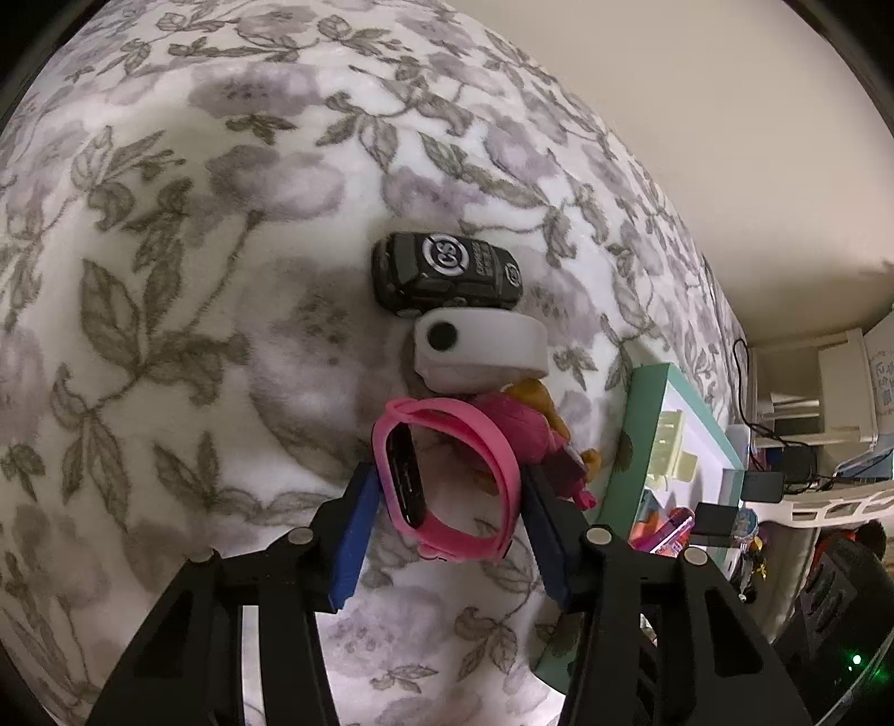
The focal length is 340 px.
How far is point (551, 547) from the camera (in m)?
0.080
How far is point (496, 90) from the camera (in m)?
0.195
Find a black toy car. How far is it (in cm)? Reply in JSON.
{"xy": [420, 271], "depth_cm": 12.1}
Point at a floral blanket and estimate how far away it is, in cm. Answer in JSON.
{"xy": [206, 167], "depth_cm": 10.3}
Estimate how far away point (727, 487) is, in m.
0.319
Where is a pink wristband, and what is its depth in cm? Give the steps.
Pixel: (451, 417)
Opposite edges: (380, 479), (519, 479)
Size in the image = 519 - 380 = 139 px
True size ≈ 4.8 cm
Depth = focal length × true size / size in the image = 340 × 4.8 / 139 = 11.7 cm
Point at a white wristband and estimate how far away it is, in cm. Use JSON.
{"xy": [467, 349], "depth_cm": 11.0}
